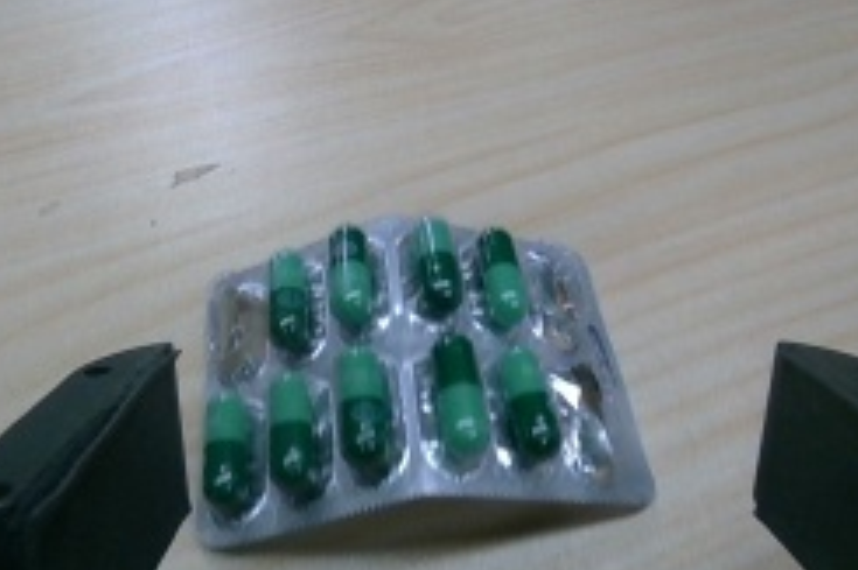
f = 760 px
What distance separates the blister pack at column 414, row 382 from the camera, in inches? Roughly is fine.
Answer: Looks like 5 inches.
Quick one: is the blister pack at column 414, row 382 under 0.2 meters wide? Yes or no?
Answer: yes
